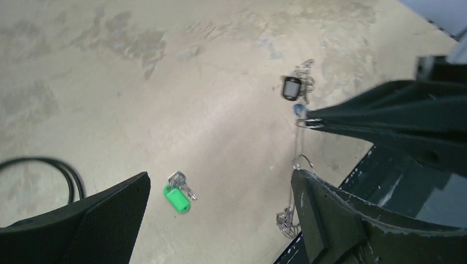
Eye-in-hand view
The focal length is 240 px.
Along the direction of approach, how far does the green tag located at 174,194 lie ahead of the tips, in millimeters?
Approximately 86 mm
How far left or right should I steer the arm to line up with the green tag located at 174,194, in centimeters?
Left by 8.5 cm
